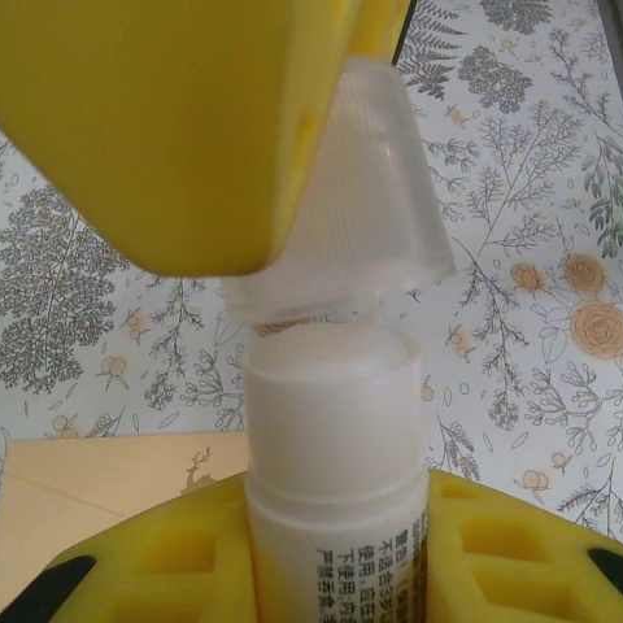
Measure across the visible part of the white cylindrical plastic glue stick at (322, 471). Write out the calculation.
Real span ≈ 2.3 cm
Opposite edges: (248, 472), (426, 470)
Span in pixels = √((426 - 248)² + (472 - 470)²) = 178 px
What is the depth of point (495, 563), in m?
0.061
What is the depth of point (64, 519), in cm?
26.7
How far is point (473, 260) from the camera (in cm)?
33.7
